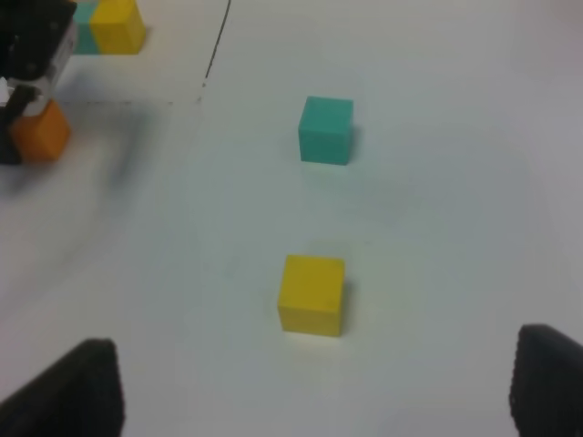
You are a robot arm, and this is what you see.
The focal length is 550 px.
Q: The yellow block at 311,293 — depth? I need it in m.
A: 0.320 metres
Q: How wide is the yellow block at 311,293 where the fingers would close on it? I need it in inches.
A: 1.5 inches
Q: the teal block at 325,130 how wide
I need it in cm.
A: 4.0 centimetres
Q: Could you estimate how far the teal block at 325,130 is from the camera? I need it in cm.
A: 40.5 centimetres
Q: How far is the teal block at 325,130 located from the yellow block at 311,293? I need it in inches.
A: 5.5 inches
